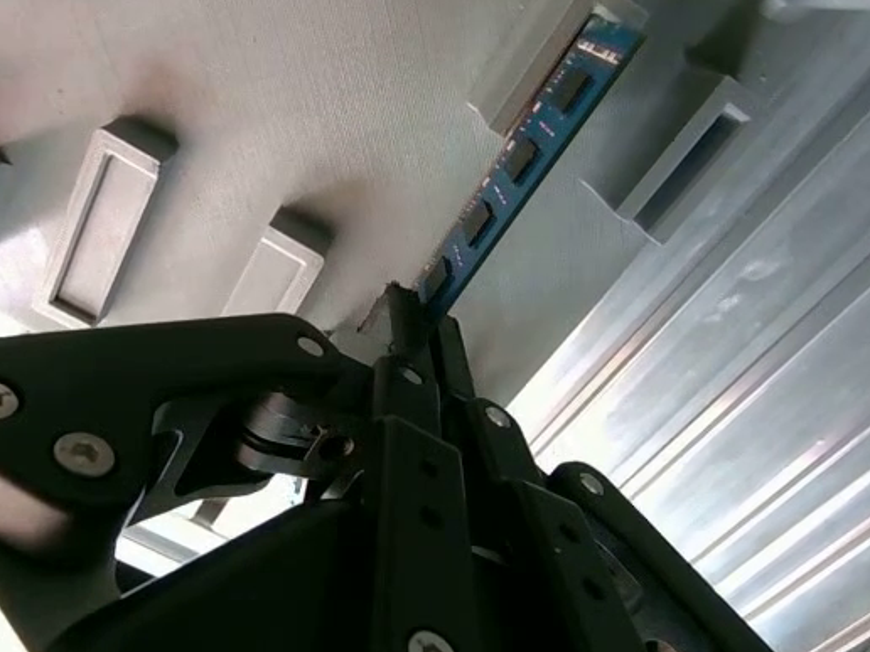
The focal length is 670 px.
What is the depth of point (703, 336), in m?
0.199
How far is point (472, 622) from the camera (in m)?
0.073
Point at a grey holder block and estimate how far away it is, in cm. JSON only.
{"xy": [125, 157], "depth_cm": 16.6}
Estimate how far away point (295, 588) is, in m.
0.076
